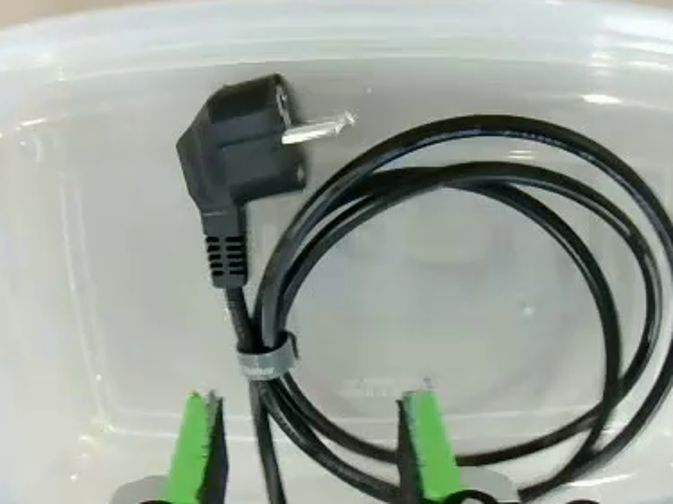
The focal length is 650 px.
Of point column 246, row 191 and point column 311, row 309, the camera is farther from point column 311, row 309.
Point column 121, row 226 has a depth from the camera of 9 inches.
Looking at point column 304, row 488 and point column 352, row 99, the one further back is point column 304, row 488.
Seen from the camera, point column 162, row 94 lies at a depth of 9 inches.
